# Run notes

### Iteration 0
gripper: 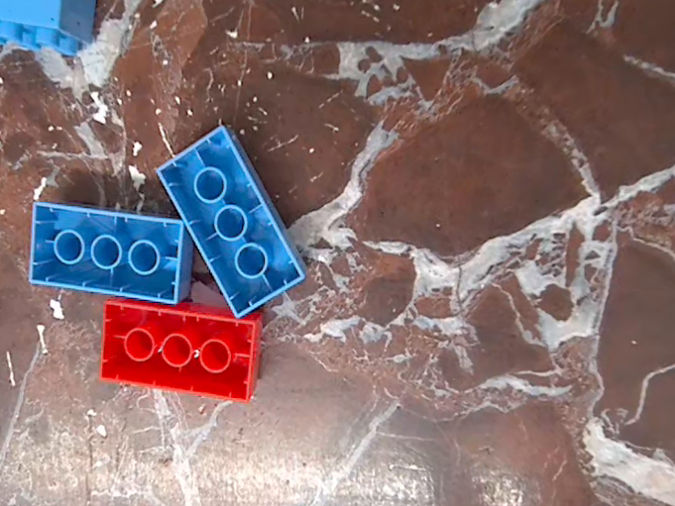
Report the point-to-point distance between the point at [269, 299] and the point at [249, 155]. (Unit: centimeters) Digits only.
5.9

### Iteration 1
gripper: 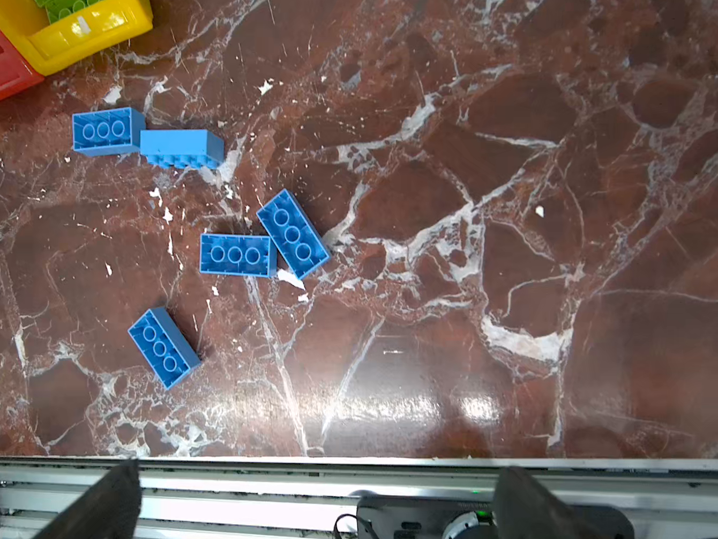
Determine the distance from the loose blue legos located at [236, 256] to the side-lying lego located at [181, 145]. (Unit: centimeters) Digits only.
9.7

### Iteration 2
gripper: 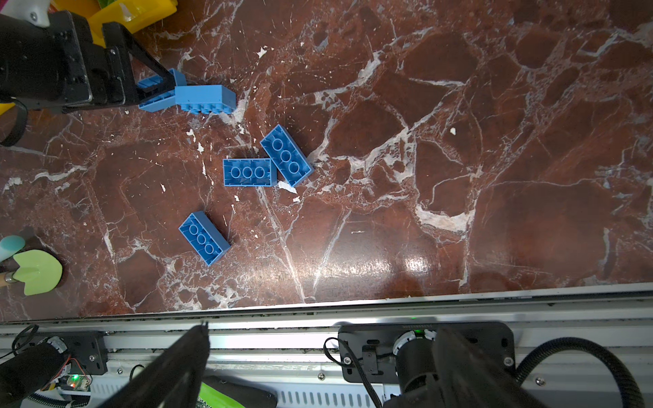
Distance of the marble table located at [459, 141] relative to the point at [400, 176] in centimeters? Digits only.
7.1
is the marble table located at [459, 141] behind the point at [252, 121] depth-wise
No
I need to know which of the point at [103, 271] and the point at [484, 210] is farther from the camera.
point at [103, 271]

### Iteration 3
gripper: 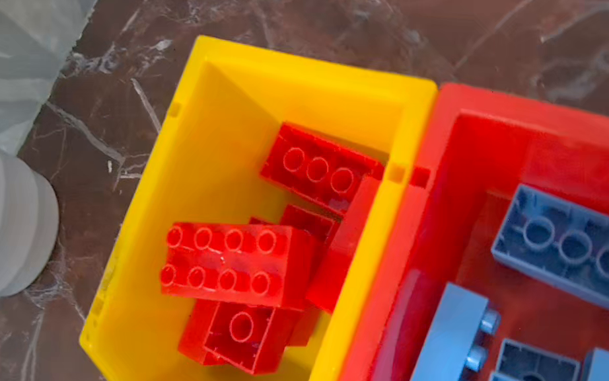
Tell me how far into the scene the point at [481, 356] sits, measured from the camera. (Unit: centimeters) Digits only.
16.5
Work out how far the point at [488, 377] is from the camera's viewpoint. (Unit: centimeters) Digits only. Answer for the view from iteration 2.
6.5
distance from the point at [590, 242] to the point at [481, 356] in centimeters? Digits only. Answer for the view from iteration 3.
6.3
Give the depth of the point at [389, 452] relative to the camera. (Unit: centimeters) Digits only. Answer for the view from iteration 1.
31.0
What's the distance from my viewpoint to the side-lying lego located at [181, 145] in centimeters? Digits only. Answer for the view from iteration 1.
28.7
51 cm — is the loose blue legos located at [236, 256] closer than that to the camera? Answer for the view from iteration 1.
Yes
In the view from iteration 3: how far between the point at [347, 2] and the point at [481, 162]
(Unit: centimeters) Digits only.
15.9
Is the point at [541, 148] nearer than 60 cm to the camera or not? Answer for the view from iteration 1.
Yes
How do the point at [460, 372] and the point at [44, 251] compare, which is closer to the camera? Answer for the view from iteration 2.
point at [460, 372]
